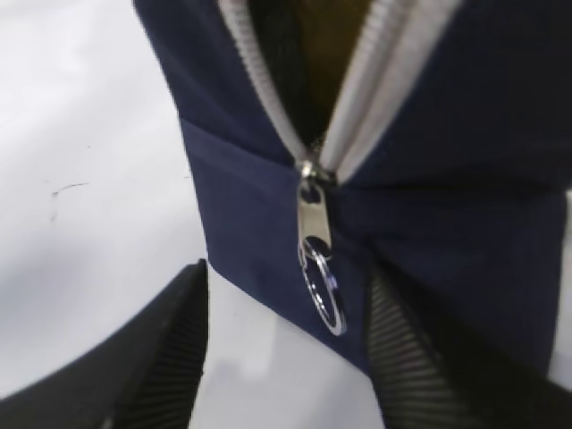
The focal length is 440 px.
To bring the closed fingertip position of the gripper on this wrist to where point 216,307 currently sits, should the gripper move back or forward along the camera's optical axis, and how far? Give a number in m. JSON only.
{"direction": "forward", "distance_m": 0.083}

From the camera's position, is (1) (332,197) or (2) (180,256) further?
(2) (180,256)

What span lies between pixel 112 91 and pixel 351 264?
0.285 m

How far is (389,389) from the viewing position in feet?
0.314

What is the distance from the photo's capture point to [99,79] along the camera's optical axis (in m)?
0.360

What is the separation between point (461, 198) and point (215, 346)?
130mm

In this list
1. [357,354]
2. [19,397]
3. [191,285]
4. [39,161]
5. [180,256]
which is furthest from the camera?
[39,161]

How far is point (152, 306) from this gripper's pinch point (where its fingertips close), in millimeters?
40

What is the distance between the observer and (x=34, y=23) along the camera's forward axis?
469 mm

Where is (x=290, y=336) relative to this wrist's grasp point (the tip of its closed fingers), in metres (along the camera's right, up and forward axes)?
(0.002, -0.034, 0.067)

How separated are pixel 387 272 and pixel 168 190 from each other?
175 millimetres

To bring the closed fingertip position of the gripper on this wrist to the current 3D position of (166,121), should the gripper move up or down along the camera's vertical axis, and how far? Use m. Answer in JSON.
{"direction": "up", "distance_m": 0.078}

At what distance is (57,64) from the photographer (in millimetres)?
388

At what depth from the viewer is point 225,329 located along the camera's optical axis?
0.196 meters

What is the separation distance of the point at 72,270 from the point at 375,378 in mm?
178

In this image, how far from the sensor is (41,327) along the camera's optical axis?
210 mm

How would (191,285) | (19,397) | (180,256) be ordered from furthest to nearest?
(180,256), (191,285), (19,397)

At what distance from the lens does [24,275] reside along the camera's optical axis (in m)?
0.231

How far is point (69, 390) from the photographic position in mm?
65

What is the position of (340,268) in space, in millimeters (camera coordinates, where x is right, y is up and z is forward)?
(16, -21, 130)

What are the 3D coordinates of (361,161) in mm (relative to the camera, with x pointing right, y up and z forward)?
(16, 8, 96)

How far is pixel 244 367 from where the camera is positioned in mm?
182

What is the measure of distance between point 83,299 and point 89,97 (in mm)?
185

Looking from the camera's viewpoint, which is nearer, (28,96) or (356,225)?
(356,225)

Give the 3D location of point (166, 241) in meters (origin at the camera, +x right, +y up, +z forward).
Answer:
(-0.063, -0.023, 0.227)

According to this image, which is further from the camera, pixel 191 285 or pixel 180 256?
pixel 180 256
